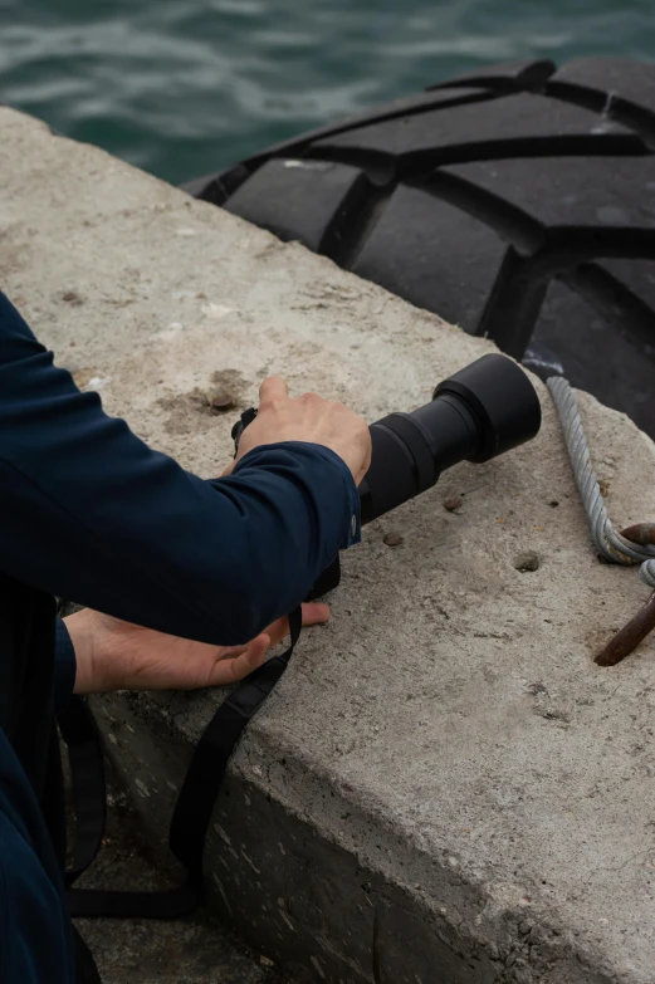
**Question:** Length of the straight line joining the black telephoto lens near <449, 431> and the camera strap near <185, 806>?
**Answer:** Close to 1.2 feet.

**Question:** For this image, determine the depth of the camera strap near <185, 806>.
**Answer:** The depth is 4.1 feet.

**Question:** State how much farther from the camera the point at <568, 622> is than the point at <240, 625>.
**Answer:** Around 0.7 feet deeper.

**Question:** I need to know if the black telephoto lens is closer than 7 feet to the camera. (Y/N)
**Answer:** Y

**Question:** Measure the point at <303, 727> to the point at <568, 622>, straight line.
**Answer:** My estimate is 0.7 feet.

